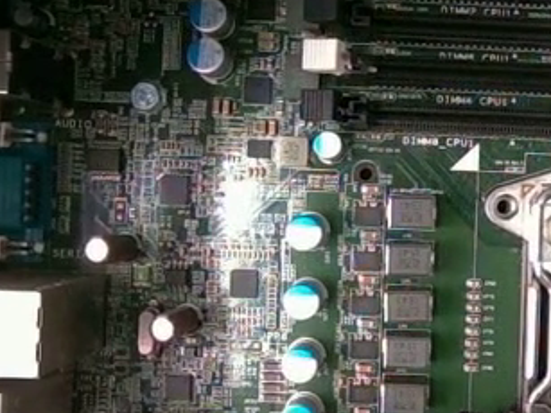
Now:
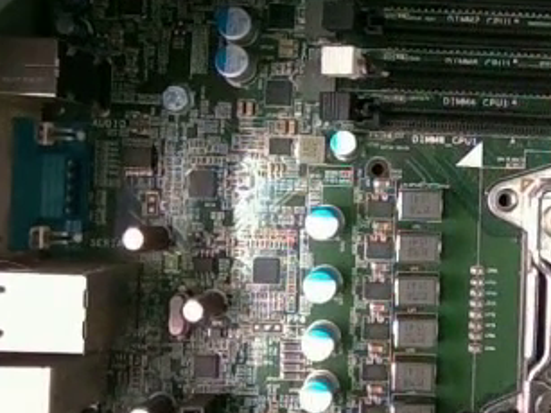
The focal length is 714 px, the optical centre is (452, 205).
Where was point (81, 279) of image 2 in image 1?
[35, 295]
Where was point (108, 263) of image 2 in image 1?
[69, 276]
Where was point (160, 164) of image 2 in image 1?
[129, 168]
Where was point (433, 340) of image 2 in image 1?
[425, 359]
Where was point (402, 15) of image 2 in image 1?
[392, 5]
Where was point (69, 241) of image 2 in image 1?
[29, 252]
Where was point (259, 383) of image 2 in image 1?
[236, 406]
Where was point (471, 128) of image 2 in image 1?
[467, 129]
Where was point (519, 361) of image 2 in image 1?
[519, 383]
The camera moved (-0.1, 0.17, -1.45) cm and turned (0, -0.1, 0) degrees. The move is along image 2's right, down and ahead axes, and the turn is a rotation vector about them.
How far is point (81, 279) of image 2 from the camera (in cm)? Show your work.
Same point in image 1: (35, 295)
Lens distortion: small
Corrected for the turn = (35, 295) rotated by (0, 0.1, 0) degrees = (37, 295)
Shift in x = 37 - 81 = -44 px
Pixels from centre = 37 - 452 = -415 px
Depth = (focal length · move right - pixels from centre · move ahead) / shift = (714 · (-0.1) - (-415) · (-1.45)) / (-44) = (-71.4 - 601.75) / (-44) = -673.15 / (-44) = 15.3 cm
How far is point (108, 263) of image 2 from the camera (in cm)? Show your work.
Same point in image 1: (69, 276)
Lens distortion: small
Corrected for the turn = (69, 276) rotated by (0, 0.1, 0) degrees = (71, 276)
Shift in x = 71 - 108 = -37 px
Pixels from centre = 71 - 452 = -381 px
Depth = (focal length · move right - pixels from centre · move ahead) / shift = (714 · (-0.1) - (-381) · (-1.45)) / (-37) = (-71.4 - 552.45) / (-37) = -623.85 / (-37) = 16.9 cm
